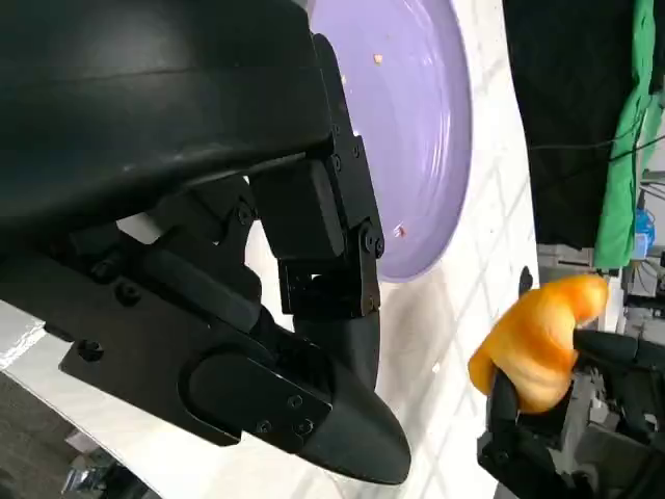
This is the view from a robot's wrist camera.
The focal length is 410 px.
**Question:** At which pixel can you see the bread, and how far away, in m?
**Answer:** 540,337, 0.243 m

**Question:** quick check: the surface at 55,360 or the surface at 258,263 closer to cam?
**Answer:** The surface at 55,360

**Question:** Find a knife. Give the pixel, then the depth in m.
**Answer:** I don't see a knife.

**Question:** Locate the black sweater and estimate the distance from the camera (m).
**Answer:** I can't spot any black sweater.

